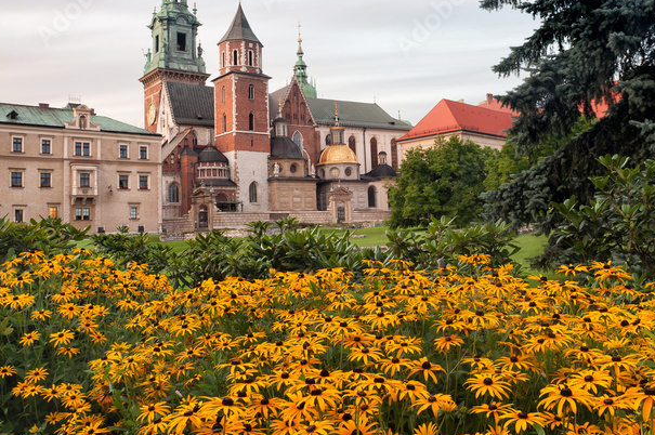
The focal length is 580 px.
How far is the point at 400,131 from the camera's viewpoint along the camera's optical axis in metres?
70.1

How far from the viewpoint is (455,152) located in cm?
3417

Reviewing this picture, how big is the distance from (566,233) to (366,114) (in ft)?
218

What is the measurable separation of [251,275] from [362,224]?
45.7 metres

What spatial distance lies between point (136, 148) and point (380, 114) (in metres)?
34.2

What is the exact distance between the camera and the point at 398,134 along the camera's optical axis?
70134 millimetres

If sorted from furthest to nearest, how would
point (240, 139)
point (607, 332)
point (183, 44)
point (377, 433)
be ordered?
1. point (183, 44)
2. point (240, 139)
3. point (607, 332)
4. point (377, 433)

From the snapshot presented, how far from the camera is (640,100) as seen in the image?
22.7 feet

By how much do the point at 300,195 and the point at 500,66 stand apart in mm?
45048

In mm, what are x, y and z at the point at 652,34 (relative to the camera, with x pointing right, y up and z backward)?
(4452, 2508, -7361)

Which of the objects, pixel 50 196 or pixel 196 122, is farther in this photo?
pixel 196 122

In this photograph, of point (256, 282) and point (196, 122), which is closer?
point (256, 282)

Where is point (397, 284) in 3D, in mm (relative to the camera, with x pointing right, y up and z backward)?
(481, -440, -3921)

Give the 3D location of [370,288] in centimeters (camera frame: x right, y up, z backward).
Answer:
(33, -52, -438)

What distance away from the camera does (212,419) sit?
2.00 meters

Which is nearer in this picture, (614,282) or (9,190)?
(614,282)

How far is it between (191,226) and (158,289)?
44.5 m

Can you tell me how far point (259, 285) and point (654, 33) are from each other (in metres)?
6.65

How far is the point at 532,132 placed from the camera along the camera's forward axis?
8.78m

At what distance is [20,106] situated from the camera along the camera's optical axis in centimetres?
4426

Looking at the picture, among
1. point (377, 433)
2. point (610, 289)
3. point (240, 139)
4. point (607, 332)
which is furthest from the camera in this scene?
point (240, 139)

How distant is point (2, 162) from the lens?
42.8 metres

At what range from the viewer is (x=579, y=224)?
5.50 meters
